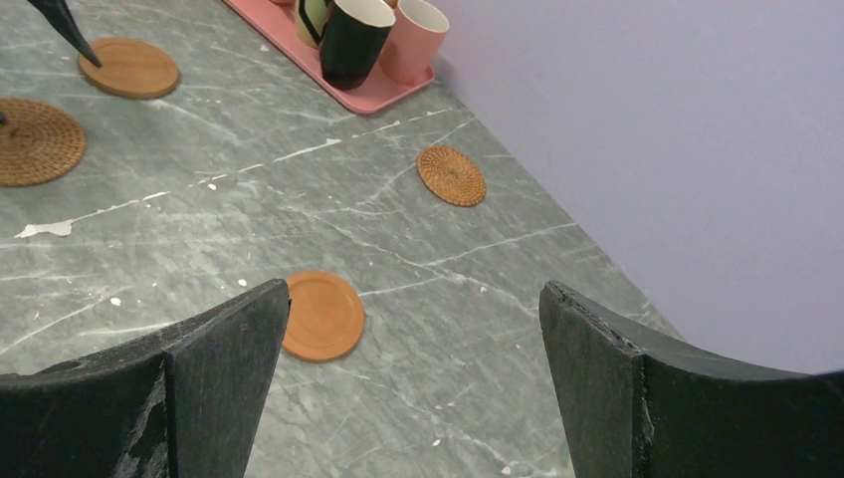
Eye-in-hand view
distance from fingertips to the woven coaster at [42, 134]? In centimetres, please. Round it. Say it as you would aloud. Forty-three centimetres.
How much lateral travel brings the tool tip in line with the smooth coaster at [323, 333]? In centimetres, please. Round it. Say it as you would aloud. Left nine centimetres.
Moving forward 16 centimetres along where it's aimed, does the hand stay short of the smooth coaster at [323, 333]? Answer yes or no. No.
